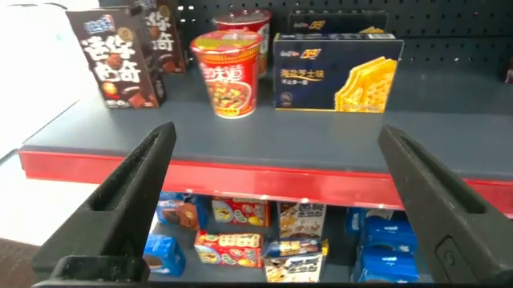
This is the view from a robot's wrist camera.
The cup noodle at (228, 72) is the destination. Which way should the navy box at (337, 76) be pushed: left or right?
Answer: left
Would the navy box at (337, 76) be too wide for fingers opened to 200 millimeters? (Y/N)
Answer: N.
